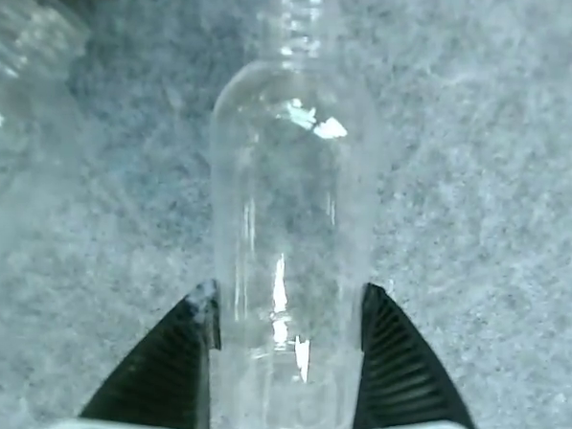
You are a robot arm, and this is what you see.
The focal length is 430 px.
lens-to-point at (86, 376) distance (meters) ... 0.147
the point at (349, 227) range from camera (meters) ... 0.128
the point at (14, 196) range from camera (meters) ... 0.128
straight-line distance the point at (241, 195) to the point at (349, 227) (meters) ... 0.033
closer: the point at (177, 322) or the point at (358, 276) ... point at (177, 322)
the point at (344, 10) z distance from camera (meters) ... 0.114
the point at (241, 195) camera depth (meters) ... 0.122
